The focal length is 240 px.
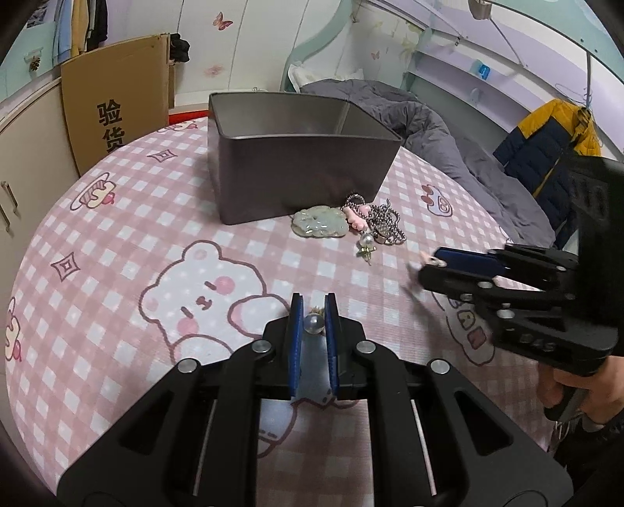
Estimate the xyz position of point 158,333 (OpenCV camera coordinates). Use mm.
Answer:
(-83, 50, 102)

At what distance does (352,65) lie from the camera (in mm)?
1509

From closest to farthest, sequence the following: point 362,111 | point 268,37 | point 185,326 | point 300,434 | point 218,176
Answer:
point 300,434 → point 185,326 → point 218,176 → point 362,111 → point 268,37

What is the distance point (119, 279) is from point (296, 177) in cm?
13.7

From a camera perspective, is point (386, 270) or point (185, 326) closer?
point (185, 326)

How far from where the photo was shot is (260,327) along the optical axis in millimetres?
123

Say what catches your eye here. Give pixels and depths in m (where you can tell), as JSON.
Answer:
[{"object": "silver chain", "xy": [384, 226]}, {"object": "cardboard box", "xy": [117, 98]}, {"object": "pale green jade pendant", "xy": [320, 223], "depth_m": 0.178}, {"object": "pearl earring", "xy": [366, 243], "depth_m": 0.178}, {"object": "pink charm", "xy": [357, 218], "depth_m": 0.187}, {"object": "grey metal box", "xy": [300, 172], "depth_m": 0.156}]

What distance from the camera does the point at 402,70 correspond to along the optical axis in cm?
167.7

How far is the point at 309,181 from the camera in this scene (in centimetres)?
16.7

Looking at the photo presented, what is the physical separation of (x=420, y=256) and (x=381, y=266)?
4.5cm

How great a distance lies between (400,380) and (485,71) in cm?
203.5

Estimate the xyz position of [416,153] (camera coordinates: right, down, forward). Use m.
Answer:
(0.431, -0.367, 0.903)

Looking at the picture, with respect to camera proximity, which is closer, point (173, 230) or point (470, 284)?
point (470, 284)

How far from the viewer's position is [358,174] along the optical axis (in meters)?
0.185

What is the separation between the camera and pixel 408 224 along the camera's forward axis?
0.215m

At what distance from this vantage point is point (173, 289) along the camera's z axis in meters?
0.122

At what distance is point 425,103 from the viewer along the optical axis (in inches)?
67.55

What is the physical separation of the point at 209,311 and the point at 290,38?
5.771 ft
